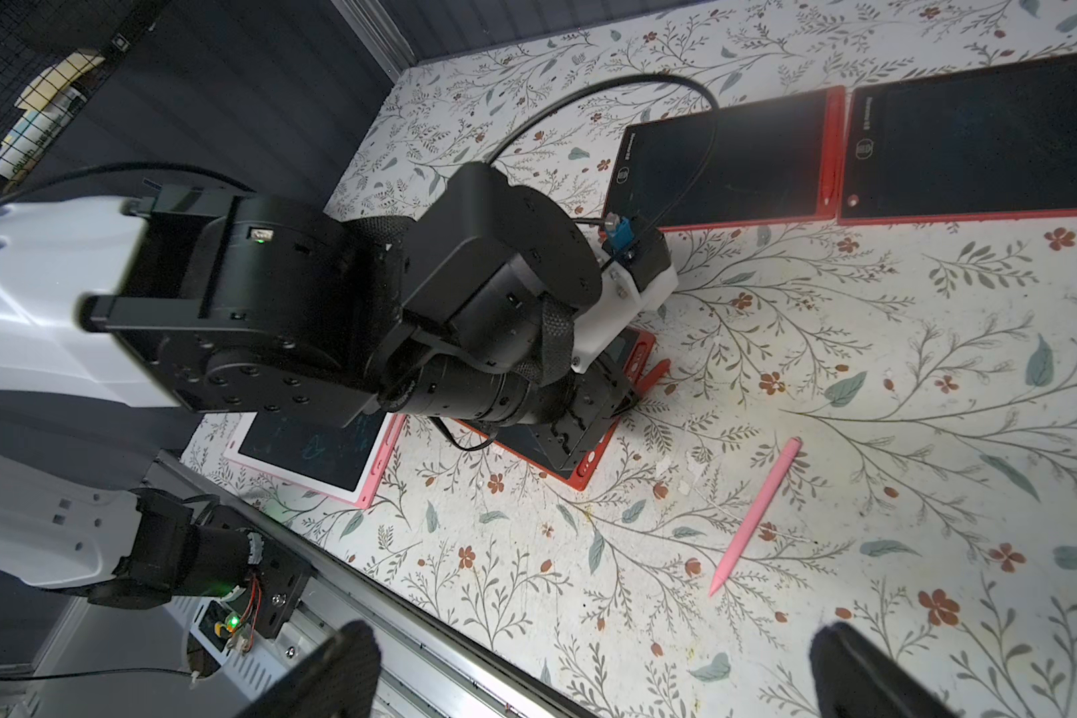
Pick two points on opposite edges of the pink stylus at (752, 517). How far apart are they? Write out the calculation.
Real size ≈ 12.1 cm
Edge pixels: (710, 595), (797, 438)
Size in the image = √((797 - 710)² + (595 - 438)²) = 179 px
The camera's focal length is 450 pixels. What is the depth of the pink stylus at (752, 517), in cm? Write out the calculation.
Distance from the camera = focal length × real size / size in the image = 450 × 12.1 / 179 = 30.4 cm
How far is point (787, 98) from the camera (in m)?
0.432
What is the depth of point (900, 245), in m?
0.344
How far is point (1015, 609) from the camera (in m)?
0.247
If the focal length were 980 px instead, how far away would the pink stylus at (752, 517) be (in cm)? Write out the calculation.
Distance from the camera = focal length × real size / size in the image = 980 × 12.1 / 179 = 66.2 cm
